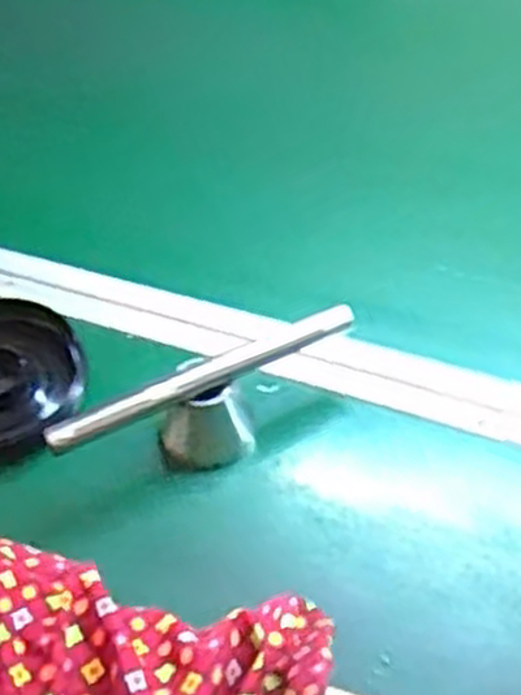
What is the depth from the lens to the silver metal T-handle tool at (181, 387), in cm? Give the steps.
Edge pixels: (54, 454), (354, 315)
Actual size across the line of sight ≈ 20.7 cm
Apparent size = √((354 − 54)² + (454 − 315)²) = 331 px
Focal length ≈ 1000 px
Depth = focal length × actual size / apparent size = 1000 × 20.7 / 331 = 62.5 cm
